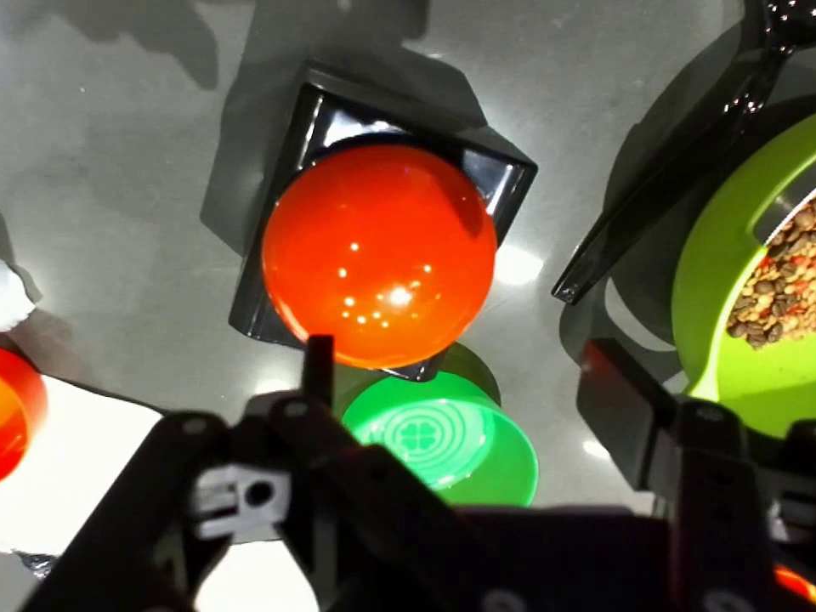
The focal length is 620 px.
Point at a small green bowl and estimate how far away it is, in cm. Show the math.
Pixel: (435, 419)
Endpoints: (374, 383), (534, 493)
Apparent span = √((534 - 374)² + (493 - 383)²) = 194 px
True span ≈ 11.1 cm
Distance = focal length × true span / apparent span = 620 × 11.1 / 194 = 35.5 cm
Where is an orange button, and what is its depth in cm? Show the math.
Pixel: (378, 236)
Endpoints: (280, 198), (478, 309)
Apparent span = √((478 - 280)² + (309 - 198)²) = 227 px
True span ≈ 8.3 cm
Distance = focal length × true span / apparent span = 620 × 8.3 / 227 = 22.7 cm
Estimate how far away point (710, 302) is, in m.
0.264
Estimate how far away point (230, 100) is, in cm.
29.5
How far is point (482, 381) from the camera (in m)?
0.371
